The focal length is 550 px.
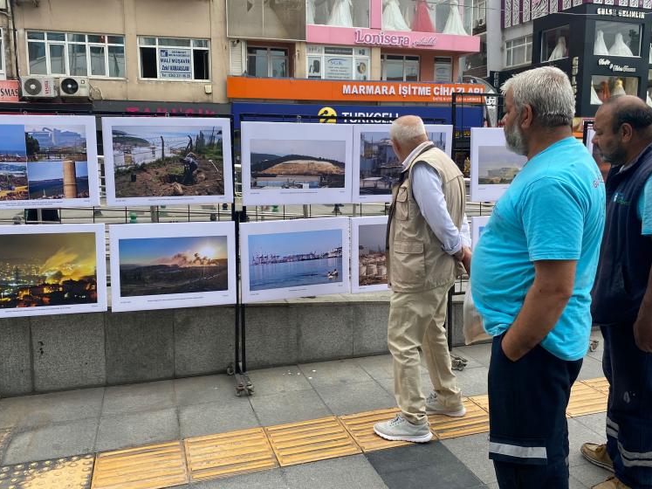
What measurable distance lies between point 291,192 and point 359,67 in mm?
23384

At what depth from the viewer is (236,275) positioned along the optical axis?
418 cm

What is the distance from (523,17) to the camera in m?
36.5

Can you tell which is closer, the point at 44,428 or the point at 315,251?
the point at 44,428

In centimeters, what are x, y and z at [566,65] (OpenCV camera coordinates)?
(1432, -1070, 3269)

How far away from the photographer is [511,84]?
2022 millimetres

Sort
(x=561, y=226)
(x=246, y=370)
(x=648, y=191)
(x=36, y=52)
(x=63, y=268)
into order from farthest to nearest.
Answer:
1. (x=36, y=52)
2. (x=246, y=370)
3. (x=63, y=268)
4. (x=648, y=191)
5. (x=561, y=226)

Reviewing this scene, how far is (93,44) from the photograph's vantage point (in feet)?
72.3

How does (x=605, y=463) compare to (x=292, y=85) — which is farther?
(x=292, y=85)

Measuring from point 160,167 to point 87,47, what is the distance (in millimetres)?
21332

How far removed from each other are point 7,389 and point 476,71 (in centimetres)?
4163

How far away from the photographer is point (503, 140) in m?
4.74

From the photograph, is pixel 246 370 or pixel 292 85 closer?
pixel 246 370

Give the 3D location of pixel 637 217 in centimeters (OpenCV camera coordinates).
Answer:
(152, -13, 268)

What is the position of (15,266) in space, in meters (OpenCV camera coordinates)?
(-2.14, 0.15, 3.73)

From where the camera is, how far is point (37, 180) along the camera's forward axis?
3701 mm

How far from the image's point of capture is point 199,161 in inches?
158

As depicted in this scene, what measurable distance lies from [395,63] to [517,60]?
48.2 feet

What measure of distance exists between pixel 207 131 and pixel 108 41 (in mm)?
21252

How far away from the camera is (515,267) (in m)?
1.96

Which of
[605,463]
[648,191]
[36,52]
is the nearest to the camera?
[648,191]

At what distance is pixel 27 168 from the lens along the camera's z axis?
3668mm

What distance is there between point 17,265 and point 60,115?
1080mm
